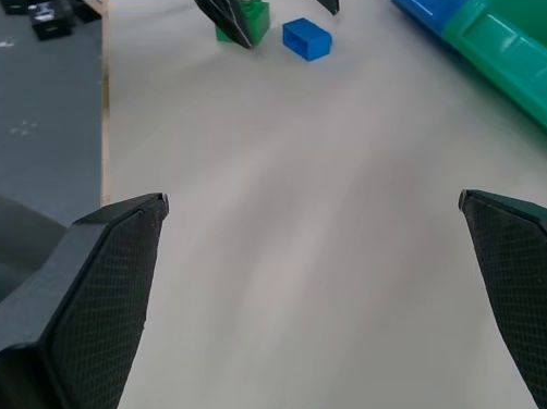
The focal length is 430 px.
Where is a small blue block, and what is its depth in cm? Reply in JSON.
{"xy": [310, 40], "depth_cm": 27.6}
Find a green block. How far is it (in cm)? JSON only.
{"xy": [256, 10], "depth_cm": 29.2}
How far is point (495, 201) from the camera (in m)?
0.088
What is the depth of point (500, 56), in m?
0.225
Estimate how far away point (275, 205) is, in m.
0.197
